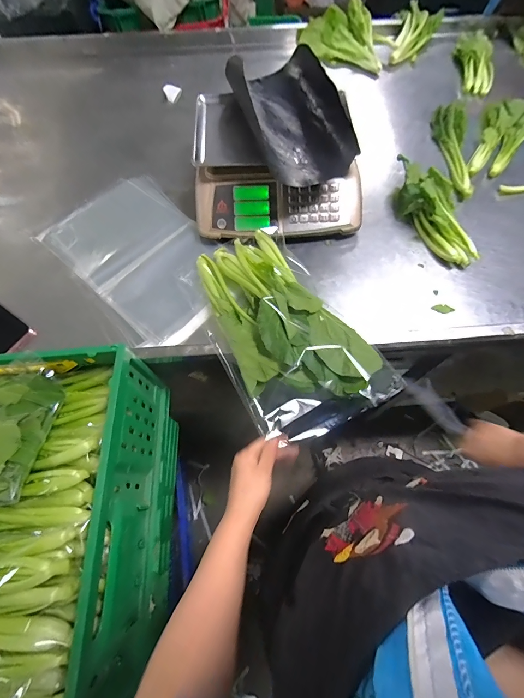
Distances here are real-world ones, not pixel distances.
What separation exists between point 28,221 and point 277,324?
0.677 m

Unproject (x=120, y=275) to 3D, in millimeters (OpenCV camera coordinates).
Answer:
(-294, -154, 659)

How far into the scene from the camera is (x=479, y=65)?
0.916 meters

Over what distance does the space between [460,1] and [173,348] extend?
228.1 cm

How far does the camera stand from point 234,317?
56.0 cm

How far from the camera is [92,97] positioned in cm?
96.9

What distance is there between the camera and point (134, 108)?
3.172 feet

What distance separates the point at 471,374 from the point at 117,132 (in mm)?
1213

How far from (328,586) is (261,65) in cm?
131.3

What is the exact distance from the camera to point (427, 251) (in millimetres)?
657

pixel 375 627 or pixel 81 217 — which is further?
pixel 81 217

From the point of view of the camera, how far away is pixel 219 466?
4.125 ft

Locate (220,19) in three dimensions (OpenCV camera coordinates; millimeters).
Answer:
(-200, -1598, 1535)

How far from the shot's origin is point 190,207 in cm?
72.9

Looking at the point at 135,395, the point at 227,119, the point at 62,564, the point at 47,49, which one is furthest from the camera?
the point at 47,49

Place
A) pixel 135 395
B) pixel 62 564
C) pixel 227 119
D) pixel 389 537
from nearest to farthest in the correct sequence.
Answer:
1. pixel 389 537
2. pixel 62 564
3. pixel 135 395
4. pixel 227 119

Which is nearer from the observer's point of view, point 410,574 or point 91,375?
point 410,574

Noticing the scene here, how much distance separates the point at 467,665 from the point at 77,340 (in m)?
0.652

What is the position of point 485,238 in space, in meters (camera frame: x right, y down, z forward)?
(0.475, -0.236, 0.673)

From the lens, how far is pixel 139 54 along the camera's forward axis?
1002mm

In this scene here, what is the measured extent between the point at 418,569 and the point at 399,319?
48.3cm

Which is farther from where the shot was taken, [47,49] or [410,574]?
[47,49]

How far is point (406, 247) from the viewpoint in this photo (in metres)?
0.669
